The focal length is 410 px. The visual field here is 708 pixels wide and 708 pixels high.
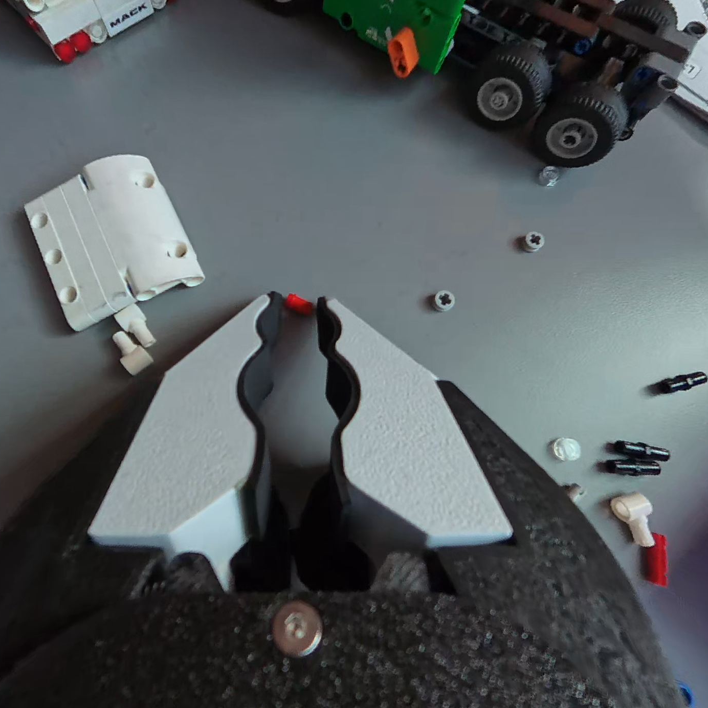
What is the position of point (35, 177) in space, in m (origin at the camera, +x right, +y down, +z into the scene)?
(-0.128, -0.070, 0.147)

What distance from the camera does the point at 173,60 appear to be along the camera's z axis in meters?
0.171

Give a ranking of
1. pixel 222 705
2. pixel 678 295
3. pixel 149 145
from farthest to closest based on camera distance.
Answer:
pixel 678 295
pixel 149 145
pixel 222 705

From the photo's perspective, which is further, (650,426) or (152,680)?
(650,426)

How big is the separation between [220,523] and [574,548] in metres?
0.054

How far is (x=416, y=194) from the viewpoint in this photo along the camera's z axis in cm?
17.4

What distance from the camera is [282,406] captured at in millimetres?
144

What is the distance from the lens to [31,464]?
0.408 ft

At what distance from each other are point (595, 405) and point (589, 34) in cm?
13.8

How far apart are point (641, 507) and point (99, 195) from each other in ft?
0.703

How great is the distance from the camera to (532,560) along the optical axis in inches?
2.56

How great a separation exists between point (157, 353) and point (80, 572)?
9.6 centimetres

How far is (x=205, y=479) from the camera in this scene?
7.0 cm

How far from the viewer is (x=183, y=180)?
0.158m

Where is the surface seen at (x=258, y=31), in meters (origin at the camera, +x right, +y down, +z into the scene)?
(-0.045, -0.149, 0.182)

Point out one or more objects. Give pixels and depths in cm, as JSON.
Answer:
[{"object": "white curved panel", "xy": [113, 237], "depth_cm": 13.5}, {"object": "grey counter", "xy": [291, 171], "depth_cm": 16.7}, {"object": "small red pin", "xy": [297, 303], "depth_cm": 14.9}]

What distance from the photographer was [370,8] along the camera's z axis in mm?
163

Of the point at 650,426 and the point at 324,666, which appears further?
the point at 650,426
